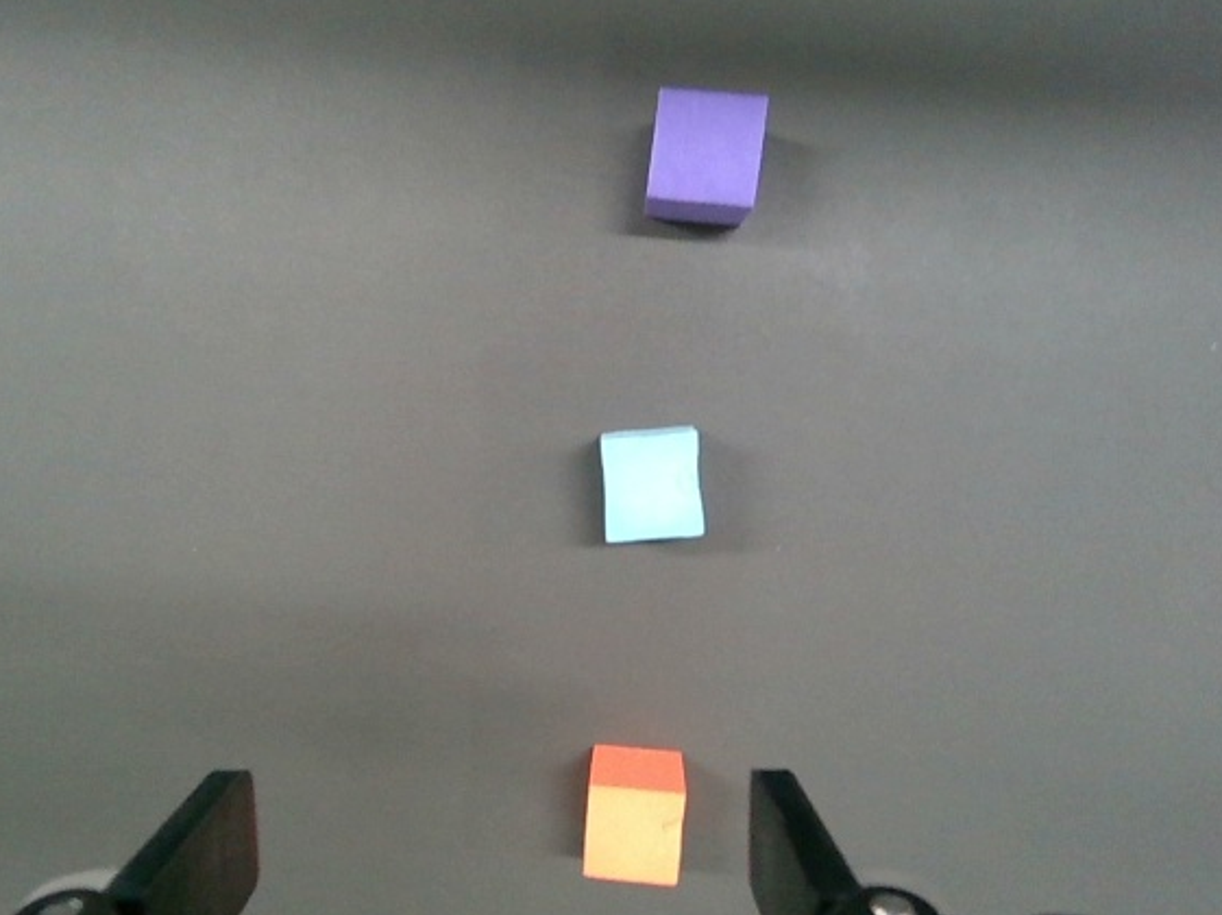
Quick check: width of the orange block seen at (634,815)? Round it.
Around 0.06 m.

